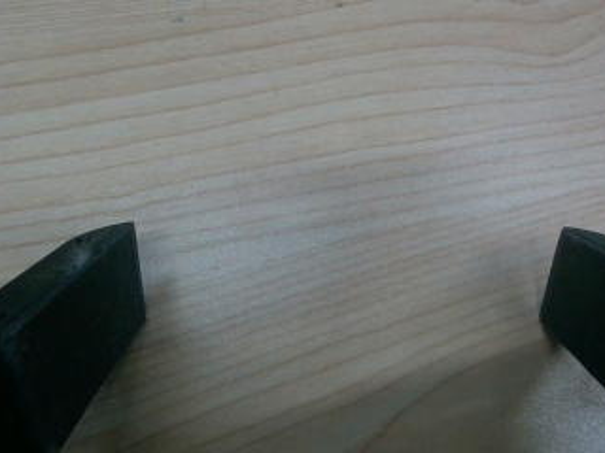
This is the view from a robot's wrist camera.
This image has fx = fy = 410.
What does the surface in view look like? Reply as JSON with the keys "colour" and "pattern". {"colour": "pale beige", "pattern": "wood grain"}
the depth at the pale wood-grain table located at (x=301, y=123)? Round it. Roughly 13 cm
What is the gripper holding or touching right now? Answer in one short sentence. The gripper isn't holding anything.
how much deeper in the frame is the point at (x=63, y=23) than the point at (x=384, y=414)
Round it. Roughly 5 cm
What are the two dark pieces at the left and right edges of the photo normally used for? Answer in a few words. Gripping and picking up objects.
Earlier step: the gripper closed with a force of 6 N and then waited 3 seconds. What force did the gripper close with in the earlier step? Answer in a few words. 6 N
